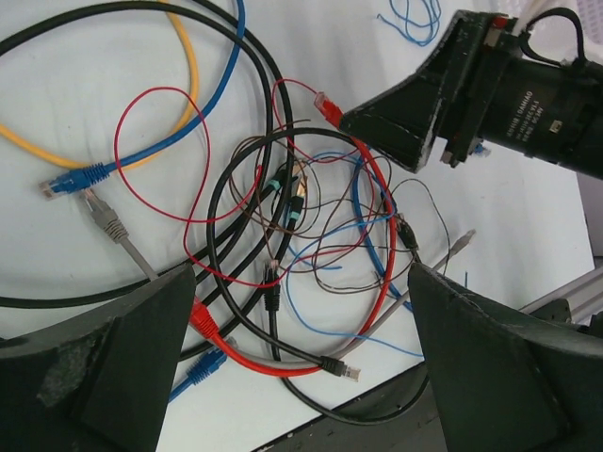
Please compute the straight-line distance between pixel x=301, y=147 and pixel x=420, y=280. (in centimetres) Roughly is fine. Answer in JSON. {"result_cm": 24}
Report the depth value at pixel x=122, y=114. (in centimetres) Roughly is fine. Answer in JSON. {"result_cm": 28}
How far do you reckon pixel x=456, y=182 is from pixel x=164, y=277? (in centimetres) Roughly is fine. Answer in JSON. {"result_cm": 42}
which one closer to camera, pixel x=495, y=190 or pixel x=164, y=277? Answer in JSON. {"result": "pixel x=164, y=277"}
